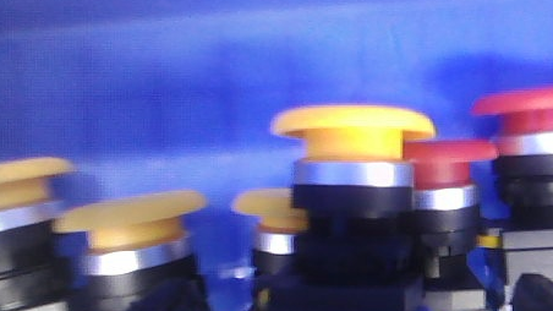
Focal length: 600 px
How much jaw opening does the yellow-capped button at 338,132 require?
12 millimeters
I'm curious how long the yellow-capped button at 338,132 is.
37 millimeters
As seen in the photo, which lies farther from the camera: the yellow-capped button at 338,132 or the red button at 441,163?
the red button
